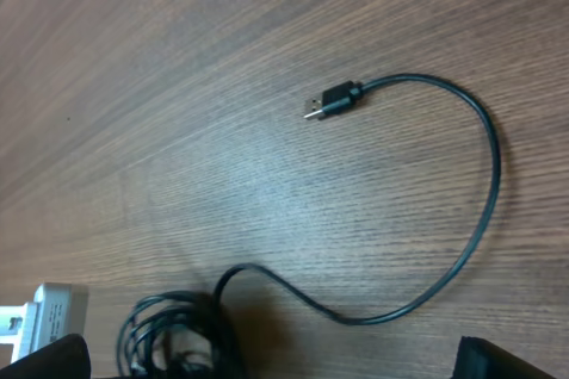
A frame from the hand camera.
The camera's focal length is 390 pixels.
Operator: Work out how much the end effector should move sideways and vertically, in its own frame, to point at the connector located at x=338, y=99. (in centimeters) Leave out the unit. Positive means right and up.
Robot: +3.2, +4.1
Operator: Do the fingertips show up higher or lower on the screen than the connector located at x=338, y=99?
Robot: lower
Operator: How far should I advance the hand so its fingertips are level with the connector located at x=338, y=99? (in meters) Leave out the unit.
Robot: 0.142
